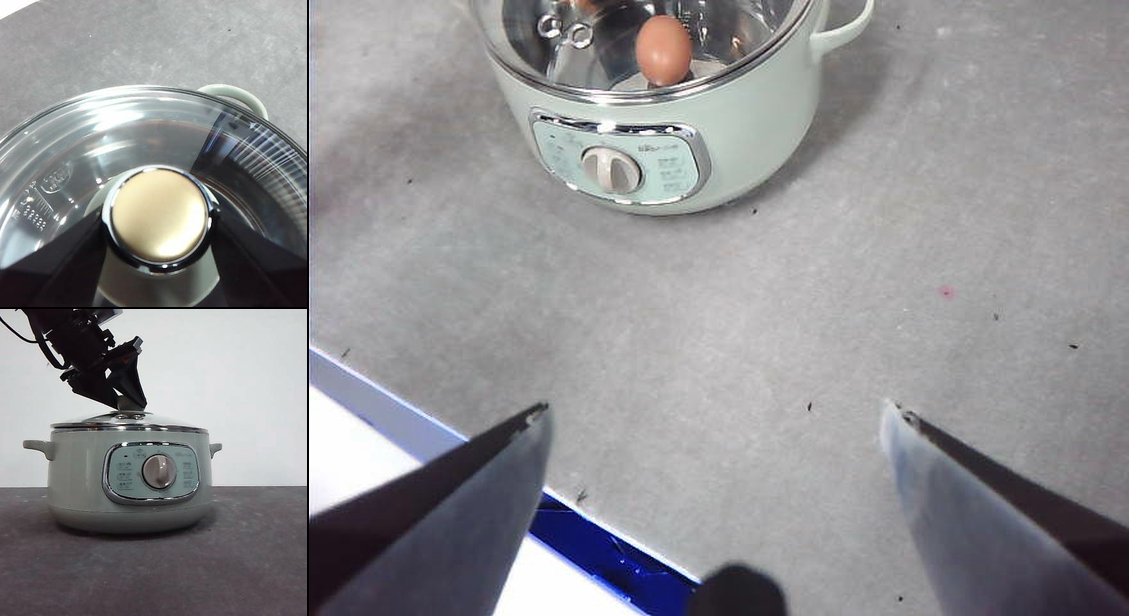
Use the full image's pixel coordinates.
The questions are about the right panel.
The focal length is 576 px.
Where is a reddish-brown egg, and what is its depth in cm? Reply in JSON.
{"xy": [664, 49], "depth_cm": 42.5}
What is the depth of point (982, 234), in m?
0.439
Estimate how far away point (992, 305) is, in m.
0.414
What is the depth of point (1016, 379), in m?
0.390
